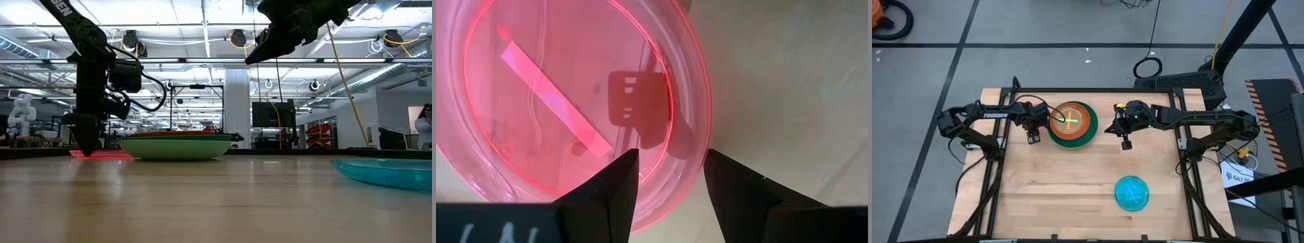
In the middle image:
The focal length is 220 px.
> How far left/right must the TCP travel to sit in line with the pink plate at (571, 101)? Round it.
Left: 5 cm
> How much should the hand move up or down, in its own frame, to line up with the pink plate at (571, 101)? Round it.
Up: 3 cm
